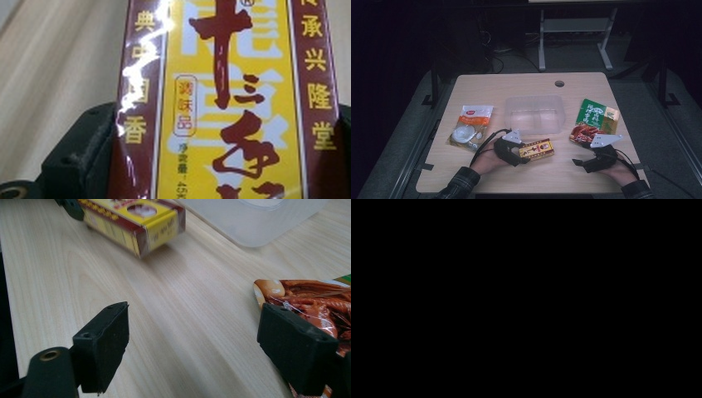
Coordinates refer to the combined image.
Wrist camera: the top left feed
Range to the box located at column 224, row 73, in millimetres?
82 millimetres
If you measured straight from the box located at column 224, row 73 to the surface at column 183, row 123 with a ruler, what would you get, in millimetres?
16 millimetres
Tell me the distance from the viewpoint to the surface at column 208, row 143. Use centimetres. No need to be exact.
8 centimetres
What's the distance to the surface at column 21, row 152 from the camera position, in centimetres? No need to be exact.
12 centimetres
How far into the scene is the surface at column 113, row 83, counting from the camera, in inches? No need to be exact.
5 inches
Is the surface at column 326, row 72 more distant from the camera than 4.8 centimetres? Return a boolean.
true
